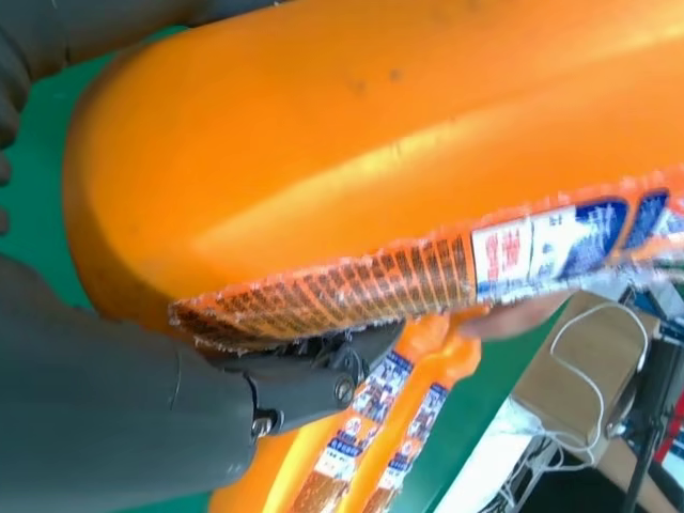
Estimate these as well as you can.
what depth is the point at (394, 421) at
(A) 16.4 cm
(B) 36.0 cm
B
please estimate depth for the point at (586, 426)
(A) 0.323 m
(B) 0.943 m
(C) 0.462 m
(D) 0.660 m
D
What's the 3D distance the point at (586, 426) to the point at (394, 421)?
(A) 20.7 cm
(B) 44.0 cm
B
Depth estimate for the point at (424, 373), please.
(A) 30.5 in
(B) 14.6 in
B
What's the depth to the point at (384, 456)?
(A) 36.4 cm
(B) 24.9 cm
A
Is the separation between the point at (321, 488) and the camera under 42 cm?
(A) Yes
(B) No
A
